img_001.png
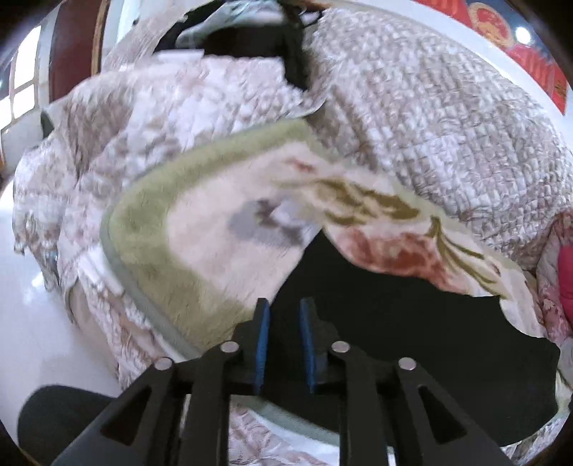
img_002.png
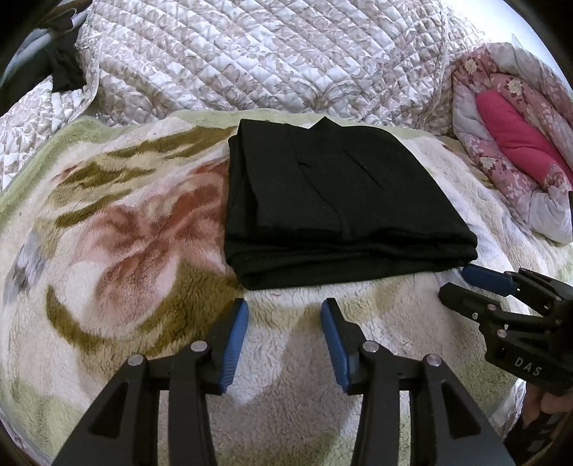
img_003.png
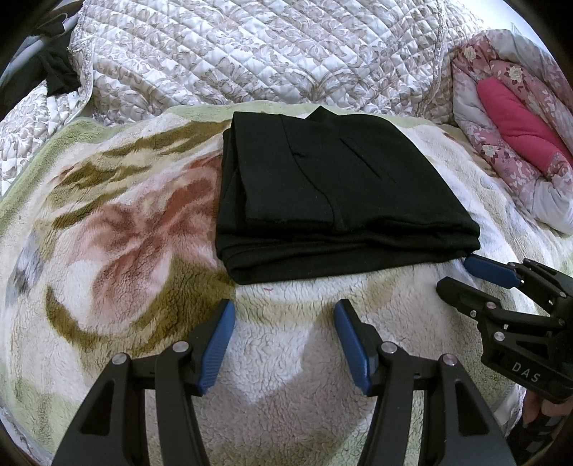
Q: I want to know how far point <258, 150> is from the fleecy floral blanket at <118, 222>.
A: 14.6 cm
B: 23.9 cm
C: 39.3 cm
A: A
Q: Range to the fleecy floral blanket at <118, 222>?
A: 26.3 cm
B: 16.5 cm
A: B
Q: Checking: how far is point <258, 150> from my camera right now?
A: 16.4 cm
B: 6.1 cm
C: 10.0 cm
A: A
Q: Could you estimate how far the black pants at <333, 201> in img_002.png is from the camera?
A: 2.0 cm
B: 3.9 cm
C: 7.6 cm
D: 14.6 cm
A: D
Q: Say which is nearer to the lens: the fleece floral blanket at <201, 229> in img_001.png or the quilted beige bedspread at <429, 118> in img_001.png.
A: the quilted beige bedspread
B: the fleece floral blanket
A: B
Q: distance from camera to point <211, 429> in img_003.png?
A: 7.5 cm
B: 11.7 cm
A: A
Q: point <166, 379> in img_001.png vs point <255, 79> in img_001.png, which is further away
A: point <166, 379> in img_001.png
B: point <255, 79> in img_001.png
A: B
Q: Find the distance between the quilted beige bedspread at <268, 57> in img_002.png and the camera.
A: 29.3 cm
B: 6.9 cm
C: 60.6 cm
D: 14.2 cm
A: A
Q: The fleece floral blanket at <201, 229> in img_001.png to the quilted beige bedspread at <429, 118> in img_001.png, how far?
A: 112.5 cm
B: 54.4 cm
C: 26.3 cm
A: B
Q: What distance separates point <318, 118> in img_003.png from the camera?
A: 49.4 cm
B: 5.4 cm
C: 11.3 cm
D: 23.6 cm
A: D
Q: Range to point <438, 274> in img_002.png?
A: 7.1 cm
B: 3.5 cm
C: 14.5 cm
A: C
